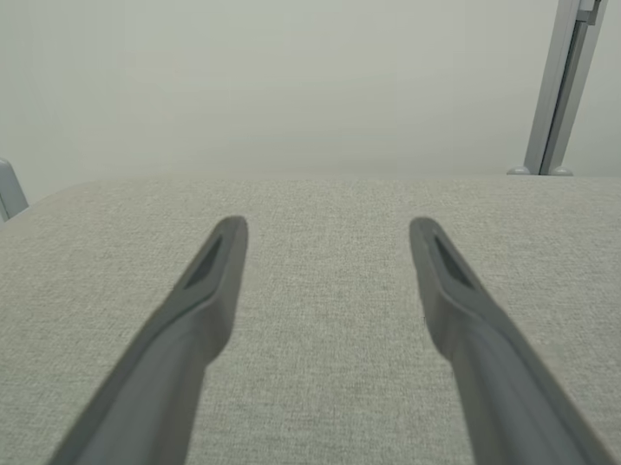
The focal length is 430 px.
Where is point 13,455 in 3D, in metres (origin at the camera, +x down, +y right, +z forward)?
(0.104, -0.137, 0.209)

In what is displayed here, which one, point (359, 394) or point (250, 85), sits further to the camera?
point (250, 85)

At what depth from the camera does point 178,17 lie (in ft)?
2.16

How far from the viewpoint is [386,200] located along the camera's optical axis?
1.251ft

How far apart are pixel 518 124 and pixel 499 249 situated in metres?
0.46

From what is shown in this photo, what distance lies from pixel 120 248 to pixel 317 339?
0.19 meters

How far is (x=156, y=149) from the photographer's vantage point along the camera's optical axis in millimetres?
806

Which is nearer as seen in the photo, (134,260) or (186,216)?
(134,260)

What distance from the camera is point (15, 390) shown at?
0.24 metres

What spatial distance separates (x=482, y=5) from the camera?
22.73 inches

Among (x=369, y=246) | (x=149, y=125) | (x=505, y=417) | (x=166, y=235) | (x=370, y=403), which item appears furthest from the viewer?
(x=149, y=125)

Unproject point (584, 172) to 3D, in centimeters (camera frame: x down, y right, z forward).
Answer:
(-10.4, 47.7, 70.0)

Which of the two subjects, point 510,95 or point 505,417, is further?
point 510,95

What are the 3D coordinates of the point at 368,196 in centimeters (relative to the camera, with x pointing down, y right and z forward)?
(-3.5, 5.4, 39.3)

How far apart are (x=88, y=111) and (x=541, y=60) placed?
30.71 inches

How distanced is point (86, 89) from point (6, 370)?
2.124ft

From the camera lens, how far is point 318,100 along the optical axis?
2.295ft

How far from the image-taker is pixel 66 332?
0.27 meters

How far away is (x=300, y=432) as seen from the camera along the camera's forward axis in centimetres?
20.4

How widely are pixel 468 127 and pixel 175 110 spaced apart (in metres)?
0.51

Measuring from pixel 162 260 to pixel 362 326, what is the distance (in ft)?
0.54

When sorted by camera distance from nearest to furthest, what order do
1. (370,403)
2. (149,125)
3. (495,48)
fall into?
1. (370,403)
2. (495,48)
3. (149,125)

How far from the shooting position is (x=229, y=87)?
71.1 centimetres
